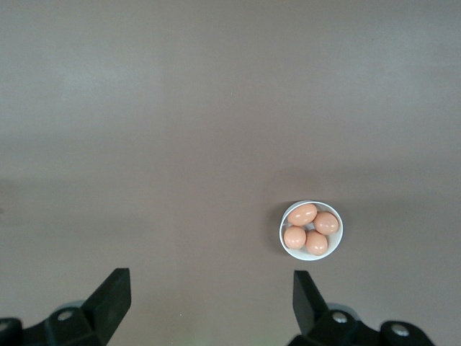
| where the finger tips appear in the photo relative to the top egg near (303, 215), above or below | Below. |
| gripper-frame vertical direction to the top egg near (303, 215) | Down. |
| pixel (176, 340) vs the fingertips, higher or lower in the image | Lower. |
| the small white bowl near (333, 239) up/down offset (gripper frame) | Down: 0.11 meters. |
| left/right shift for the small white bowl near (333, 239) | Right: 0.21 meters. |
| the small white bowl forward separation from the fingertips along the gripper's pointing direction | 0.35 meters. |
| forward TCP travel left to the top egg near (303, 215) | 0.35 meters. |
